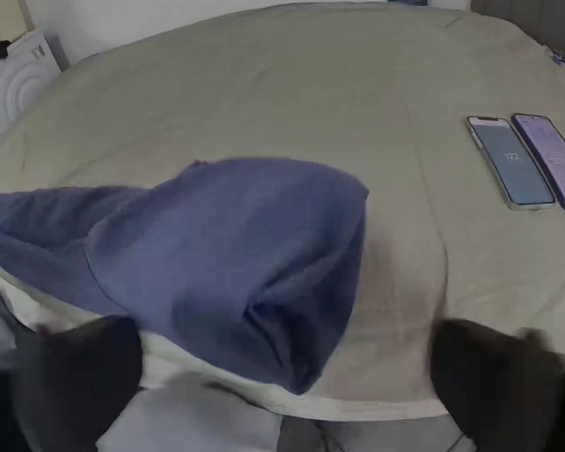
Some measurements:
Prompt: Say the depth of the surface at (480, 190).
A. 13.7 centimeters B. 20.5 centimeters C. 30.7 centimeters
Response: B.

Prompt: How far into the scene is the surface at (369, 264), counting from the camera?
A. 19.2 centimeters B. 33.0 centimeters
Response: A.

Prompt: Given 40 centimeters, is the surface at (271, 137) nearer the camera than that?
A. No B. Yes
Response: B.

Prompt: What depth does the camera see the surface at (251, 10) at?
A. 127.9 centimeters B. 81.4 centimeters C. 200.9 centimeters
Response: B.

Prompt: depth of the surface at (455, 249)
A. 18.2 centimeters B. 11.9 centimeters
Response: A.

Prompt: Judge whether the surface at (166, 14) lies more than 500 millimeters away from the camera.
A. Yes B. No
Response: A.

